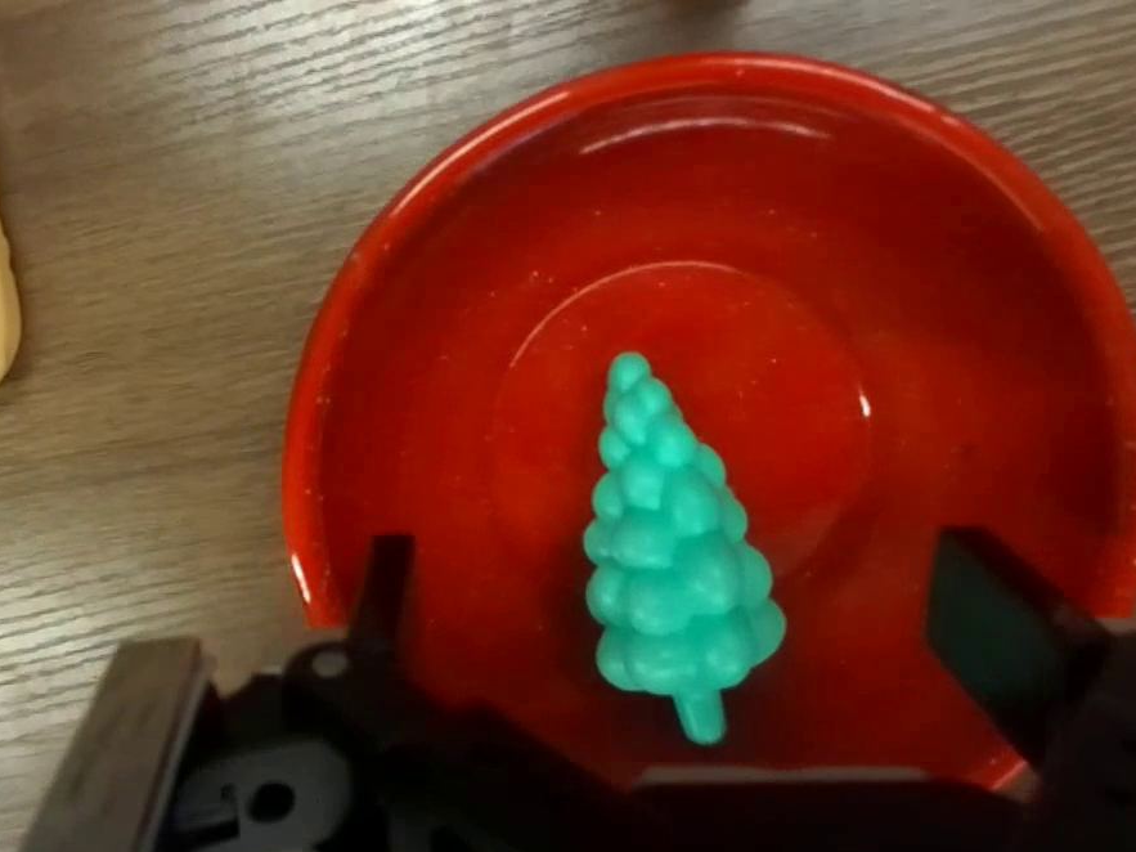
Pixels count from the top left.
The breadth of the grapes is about 37 millimeters.
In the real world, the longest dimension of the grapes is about 93 millimeters.
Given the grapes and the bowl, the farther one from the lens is the grapes.
